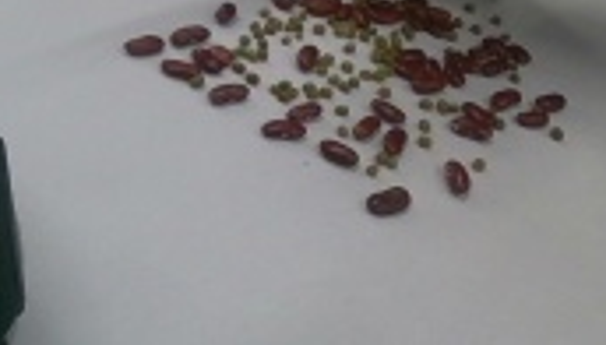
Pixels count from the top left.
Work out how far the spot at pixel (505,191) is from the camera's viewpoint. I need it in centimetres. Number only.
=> 28.1
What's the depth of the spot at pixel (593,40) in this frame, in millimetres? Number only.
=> 390
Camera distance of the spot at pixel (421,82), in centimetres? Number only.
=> 32.0
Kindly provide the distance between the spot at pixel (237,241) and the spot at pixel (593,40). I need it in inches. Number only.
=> 9.7
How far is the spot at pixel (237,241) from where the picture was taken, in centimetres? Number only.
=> 23.7
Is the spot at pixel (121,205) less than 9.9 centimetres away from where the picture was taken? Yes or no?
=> No.
